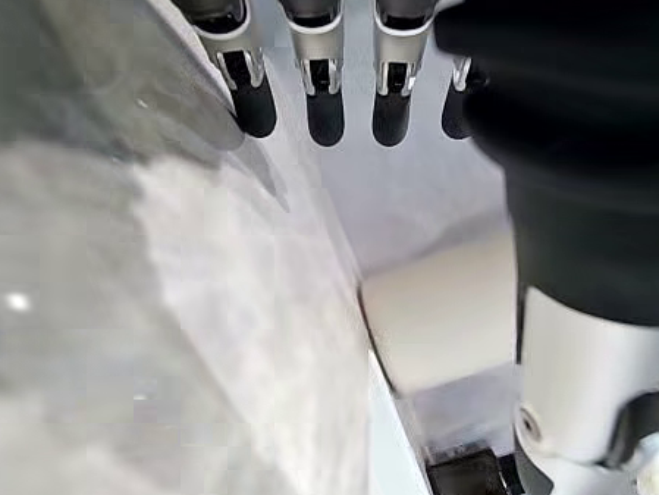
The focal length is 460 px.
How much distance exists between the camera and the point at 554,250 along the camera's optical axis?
68mm

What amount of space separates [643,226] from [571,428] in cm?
4.5

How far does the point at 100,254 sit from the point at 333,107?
5.11 inches

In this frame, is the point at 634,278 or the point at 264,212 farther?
the point at 264,212

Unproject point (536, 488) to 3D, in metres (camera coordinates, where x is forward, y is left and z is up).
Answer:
(0.099, -0.046, -0.053)

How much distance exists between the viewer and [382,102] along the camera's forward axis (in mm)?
166

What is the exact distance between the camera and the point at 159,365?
0.06 meters

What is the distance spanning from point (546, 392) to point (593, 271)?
0.03 m

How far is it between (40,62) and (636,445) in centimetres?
10.6

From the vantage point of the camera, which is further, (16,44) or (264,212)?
(264,212)

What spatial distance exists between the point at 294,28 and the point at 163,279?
0.344ft

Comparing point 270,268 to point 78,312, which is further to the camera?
point 270,268

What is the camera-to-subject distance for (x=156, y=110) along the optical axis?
0.09 metres

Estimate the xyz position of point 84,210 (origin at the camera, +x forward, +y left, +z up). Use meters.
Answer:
(0.056, 0.027, 0.004)

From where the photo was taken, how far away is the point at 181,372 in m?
0.06

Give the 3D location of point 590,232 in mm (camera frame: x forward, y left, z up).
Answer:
(61, -37, 2)

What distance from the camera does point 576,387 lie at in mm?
78

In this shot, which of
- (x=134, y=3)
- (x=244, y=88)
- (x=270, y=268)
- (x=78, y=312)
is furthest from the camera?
(x=244, y=88)

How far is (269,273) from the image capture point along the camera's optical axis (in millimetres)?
122

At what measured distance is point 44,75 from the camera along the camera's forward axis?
5.3cm

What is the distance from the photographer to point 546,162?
58 mm

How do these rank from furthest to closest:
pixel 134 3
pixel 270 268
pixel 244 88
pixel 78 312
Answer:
pixel 244 88
pixel 270 268
pixel 134 3
pixel 78 312

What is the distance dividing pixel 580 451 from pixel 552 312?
1.21 inches
